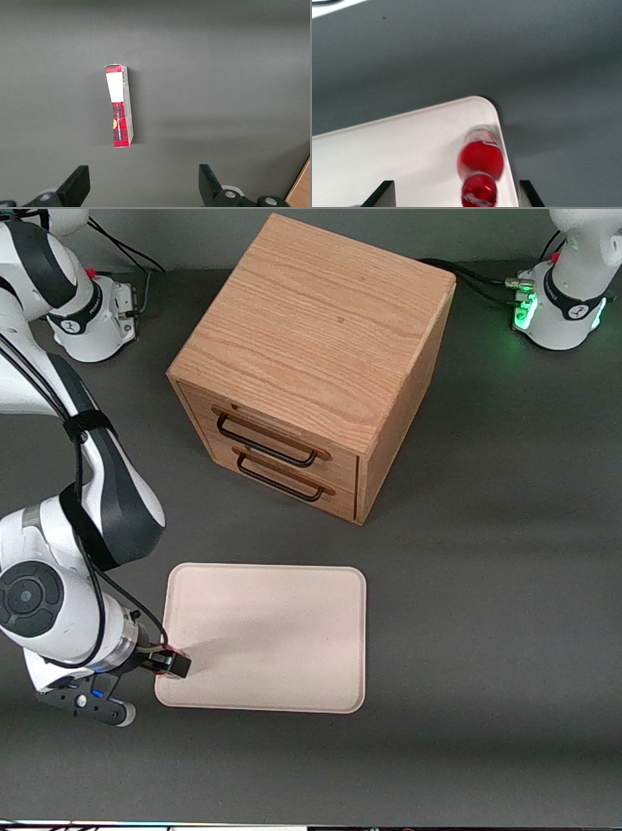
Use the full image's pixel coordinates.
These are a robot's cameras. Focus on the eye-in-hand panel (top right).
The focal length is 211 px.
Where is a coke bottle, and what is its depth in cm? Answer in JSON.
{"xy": [479, 175], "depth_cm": 16.7}
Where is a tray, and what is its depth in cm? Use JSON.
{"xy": [372, 161], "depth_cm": 33.7}
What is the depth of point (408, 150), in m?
0.33
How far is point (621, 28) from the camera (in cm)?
31.0
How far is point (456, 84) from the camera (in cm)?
32.3
